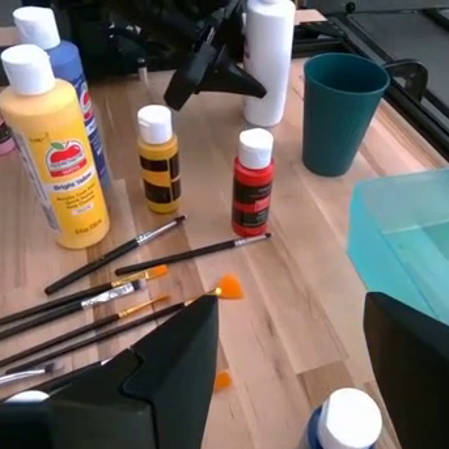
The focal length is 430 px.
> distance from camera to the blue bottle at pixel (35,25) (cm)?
Estimated at 30.3 centimeters.
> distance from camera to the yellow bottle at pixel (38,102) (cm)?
Estimated at 27.2 centimeters.
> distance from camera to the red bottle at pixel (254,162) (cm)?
Estimated at 33.3 centimeters.
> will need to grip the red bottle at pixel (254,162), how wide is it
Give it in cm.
I'd estimate 3.0 centimeters.
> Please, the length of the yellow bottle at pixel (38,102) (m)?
Maybe 0.161 meters.
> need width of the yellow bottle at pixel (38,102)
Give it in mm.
It measures about 48 millimeters.
